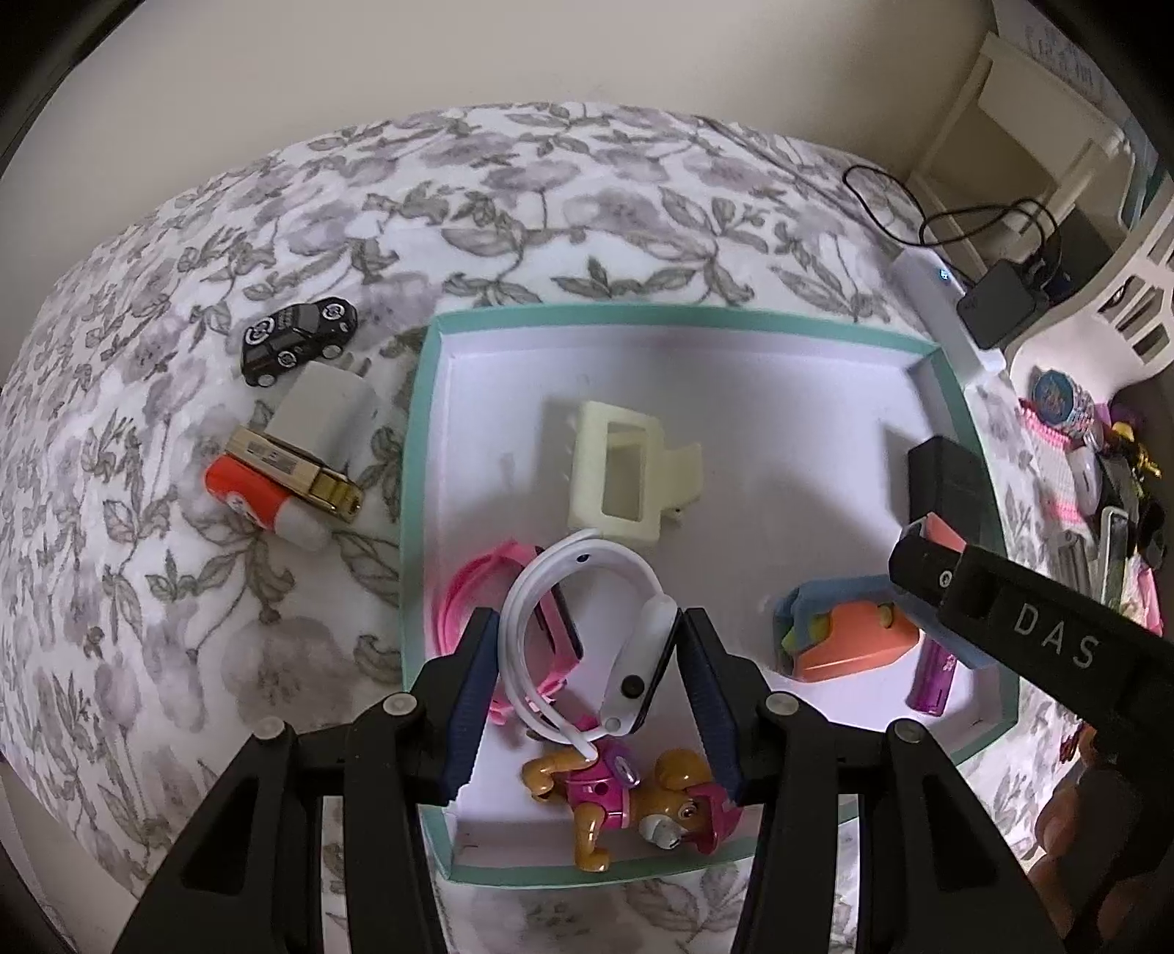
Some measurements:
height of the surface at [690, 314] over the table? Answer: The surface at [690, 314] is 1.0 inches above the table.
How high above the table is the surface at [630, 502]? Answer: The surface at [630, 502] is 1.0 inches above the table.
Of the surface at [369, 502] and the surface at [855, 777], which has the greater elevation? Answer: The one that's higher is the surface at [855, 777].
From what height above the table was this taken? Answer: The lens's height over the table is 7.1 inches.
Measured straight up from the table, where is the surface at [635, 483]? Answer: The surface at [635, 483] is 1.0 inches above the table.
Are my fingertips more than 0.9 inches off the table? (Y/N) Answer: Y
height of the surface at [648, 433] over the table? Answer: Measured up from the table, the surface at [648, 433] is at 1.1 inches.
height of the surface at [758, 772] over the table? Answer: The surface at [758, 772] is 4.3 inches above the table.
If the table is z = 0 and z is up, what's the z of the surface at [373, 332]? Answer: The surface at [373, 332] is 0.0 inches above the table.
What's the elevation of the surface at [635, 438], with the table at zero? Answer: Measured up from the table, the surface at [635, 438] is at 1.1 inches.
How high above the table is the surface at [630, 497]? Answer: Measured up from the table, the surface at [630, 497] is at 1.0 inches.
